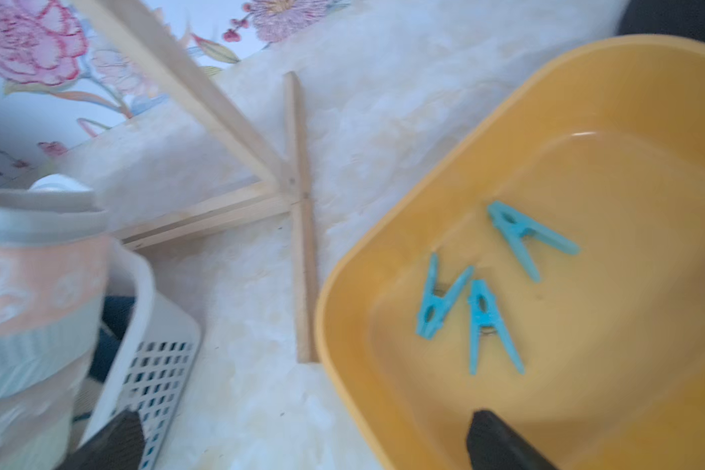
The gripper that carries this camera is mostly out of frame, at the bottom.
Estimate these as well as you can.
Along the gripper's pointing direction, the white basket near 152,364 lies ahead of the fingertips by 0.119 metres.
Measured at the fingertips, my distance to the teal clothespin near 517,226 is 0.197 metres.
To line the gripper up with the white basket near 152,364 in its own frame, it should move 0.111 metres to the left and 0.093 metres down.
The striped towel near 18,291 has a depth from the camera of 0.173 metres.
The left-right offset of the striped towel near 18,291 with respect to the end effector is 0.147 metres to the left.
